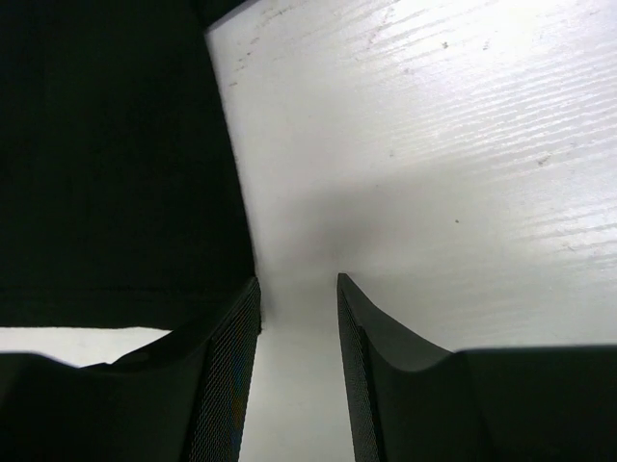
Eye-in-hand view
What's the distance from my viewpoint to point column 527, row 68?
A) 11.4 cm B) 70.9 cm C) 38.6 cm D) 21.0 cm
A)
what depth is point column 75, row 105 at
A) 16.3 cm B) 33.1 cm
A)
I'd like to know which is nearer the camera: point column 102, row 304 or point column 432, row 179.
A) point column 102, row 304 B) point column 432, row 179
B)
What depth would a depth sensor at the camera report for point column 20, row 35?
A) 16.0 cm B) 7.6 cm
A)
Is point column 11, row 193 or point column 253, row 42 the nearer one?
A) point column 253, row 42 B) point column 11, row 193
A)
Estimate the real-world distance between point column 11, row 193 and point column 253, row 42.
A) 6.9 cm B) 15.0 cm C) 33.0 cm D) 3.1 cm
B)
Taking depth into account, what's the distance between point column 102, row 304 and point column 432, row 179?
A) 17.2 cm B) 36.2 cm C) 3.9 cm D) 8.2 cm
A)
